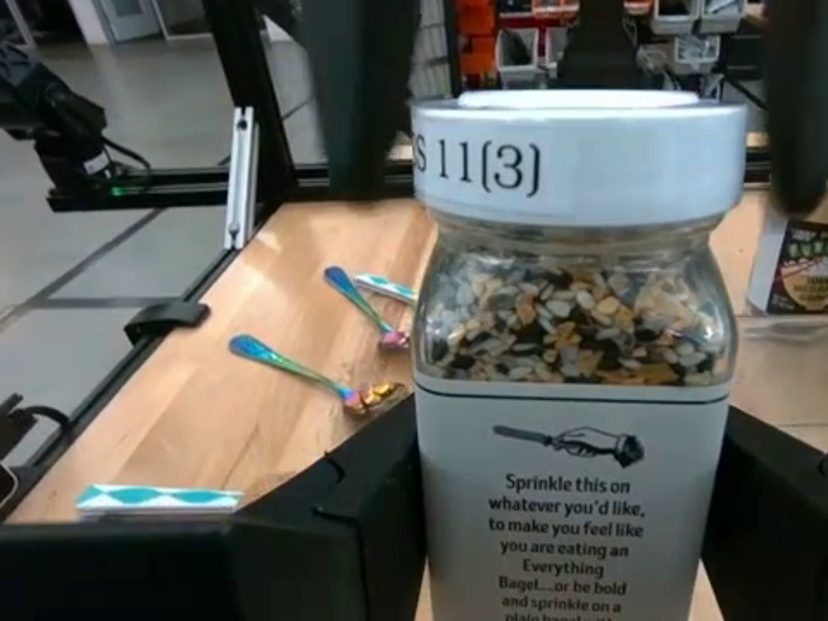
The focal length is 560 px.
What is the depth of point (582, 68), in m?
0.572
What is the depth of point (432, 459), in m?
0.078
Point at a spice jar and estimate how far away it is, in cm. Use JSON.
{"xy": [577, 181], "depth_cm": 6.0}
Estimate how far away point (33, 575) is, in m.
0.036
